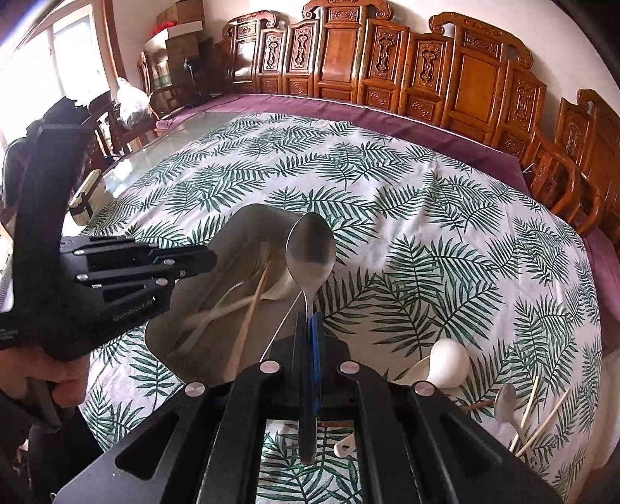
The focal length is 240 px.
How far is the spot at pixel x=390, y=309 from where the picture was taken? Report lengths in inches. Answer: The depth is 9.8 inches.
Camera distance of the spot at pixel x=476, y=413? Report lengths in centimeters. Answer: Estimated at 16.6 centimeters.
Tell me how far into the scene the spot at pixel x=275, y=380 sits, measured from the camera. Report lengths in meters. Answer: Estimated at 0.075 meters.
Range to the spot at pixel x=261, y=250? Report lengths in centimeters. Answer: 29.9 centimeters.
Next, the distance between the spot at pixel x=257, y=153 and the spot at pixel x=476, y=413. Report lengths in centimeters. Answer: Approximately 57.4 centimeters.
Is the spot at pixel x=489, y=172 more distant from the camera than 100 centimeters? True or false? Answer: False.
